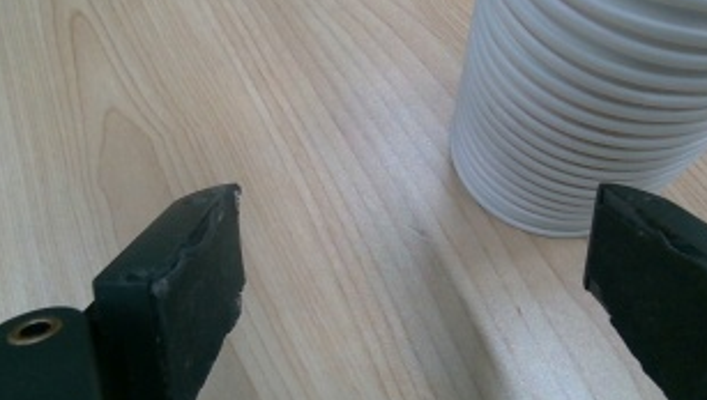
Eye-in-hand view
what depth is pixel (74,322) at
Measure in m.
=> Approximately 0.066 m
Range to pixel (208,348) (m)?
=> Approximately 0.083 m
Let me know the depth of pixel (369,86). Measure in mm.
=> Approximately 193 mm
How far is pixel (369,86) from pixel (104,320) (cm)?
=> Approximately 14.6 cm
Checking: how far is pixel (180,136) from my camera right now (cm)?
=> Approximately 19.1 cm
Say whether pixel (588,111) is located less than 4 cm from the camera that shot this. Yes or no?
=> No
